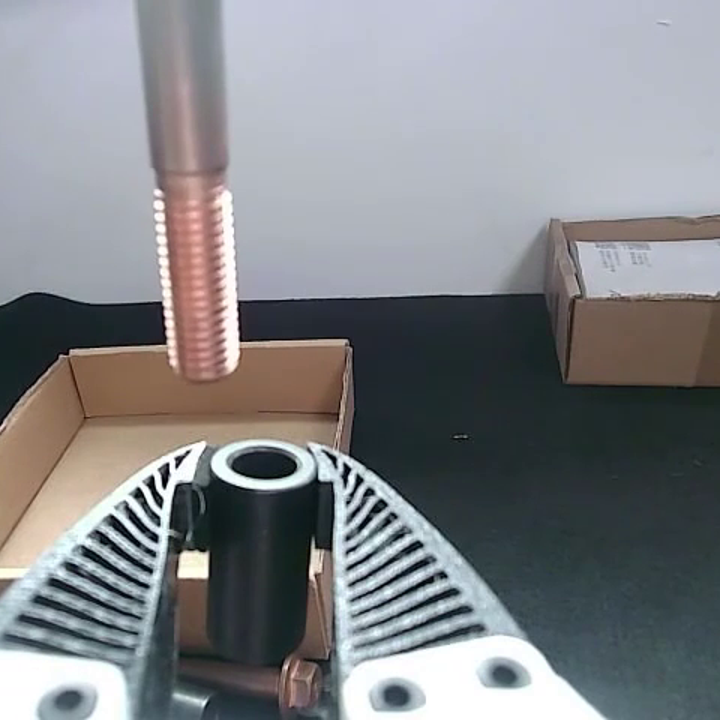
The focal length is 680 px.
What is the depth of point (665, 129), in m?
0.389
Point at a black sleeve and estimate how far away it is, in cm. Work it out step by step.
Position in the image: (257, 563)
Endpoints: (262, 441), (262, 666)
Apparent size = 666 - 441 = 225 px
Physical size ≈ 4.2 cm
Distance from the camera = focal length * physical size / apparent size = 680 * 4.2 / 225 = 12.7 cm
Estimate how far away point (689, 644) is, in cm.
22.9
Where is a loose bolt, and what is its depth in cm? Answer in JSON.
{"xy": [251, 684], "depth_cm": 23.1}
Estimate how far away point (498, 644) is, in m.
0.079
